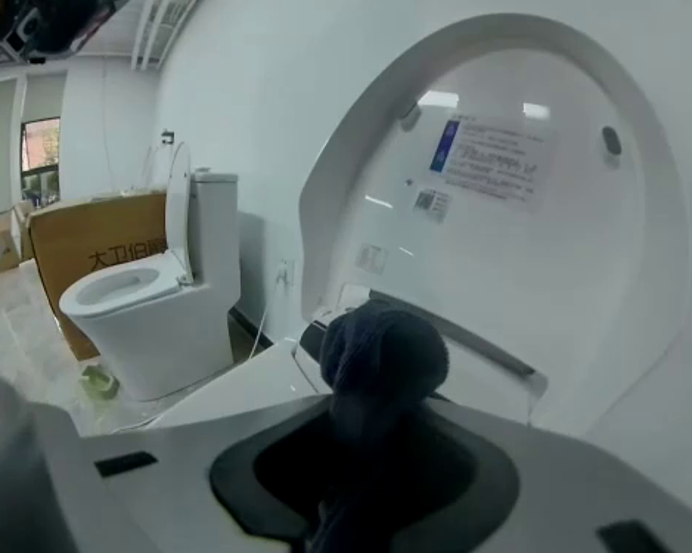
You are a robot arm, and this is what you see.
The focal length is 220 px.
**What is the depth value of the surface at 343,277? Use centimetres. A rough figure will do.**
34 centimetres.

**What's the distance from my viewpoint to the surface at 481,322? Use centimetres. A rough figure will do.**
22 centimetres.

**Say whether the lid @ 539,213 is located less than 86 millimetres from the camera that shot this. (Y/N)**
N.

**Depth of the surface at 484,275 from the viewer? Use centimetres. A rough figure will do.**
22 centimetres.

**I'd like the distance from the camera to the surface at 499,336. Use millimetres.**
207 millimetres.

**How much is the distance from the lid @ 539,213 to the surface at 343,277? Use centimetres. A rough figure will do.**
27 centimetres.

